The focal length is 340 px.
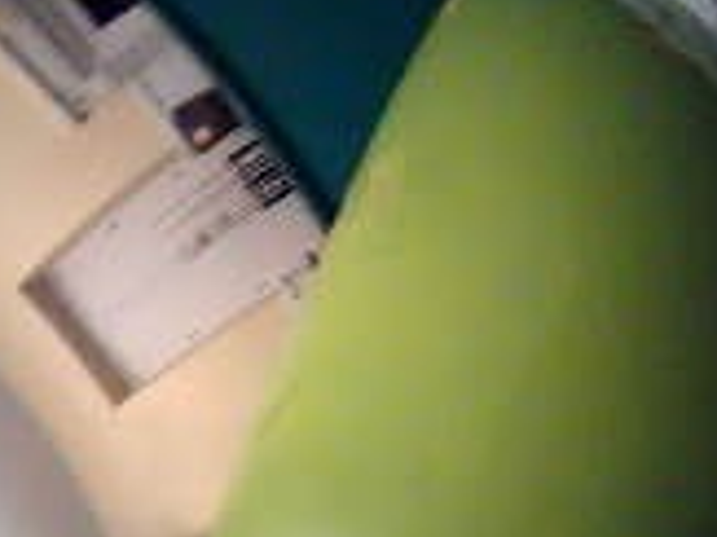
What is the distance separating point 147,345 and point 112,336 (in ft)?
1.200

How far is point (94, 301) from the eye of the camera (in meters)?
2.443

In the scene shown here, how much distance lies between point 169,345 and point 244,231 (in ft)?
4.020

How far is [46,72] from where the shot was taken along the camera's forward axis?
4.460 feet

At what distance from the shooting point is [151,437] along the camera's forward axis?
2276 millimetres

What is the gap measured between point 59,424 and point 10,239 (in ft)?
6.113

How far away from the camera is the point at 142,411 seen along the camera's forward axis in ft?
7.666

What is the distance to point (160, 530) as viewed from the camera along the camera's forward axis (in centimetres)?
198.0

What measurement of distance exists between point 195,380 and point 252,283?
0.954 metres

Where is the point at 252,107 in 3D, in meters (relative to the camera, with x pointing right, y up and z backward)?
(-0.250, 0.434, -0.850)

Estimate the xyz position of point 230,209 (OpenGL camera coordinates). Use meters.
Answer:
(-0.995, 0.512, -2.650)

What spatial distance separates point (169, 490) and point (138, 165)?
2715mm

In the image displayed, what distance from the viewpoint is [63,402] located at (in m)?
2.191

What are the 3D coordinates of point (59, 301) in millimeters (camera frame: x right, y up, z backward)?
(-2710, -175, -2345)

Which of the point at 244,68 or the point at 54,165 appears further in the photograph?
the point at 54,165

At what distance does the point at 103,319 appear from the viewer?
2.474 m

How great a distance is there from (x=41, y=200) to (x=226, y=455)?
101.19 inches

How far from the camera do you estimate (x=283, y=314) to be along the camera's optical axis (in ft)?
8.758

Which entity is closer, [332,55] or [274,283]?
[332,55]

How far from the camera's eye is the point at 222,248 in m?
2.672

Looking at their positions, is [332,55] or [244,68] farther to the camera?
[244,68]

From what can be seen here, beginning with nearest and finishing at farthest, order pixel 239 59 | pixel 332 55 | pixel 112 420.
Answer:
1. pixel 332 55
2. pixel 239 59
3. pixel 112 420

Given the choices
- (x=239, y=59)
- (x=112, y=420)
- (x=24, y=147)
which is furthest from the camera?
(x=112, y=420)
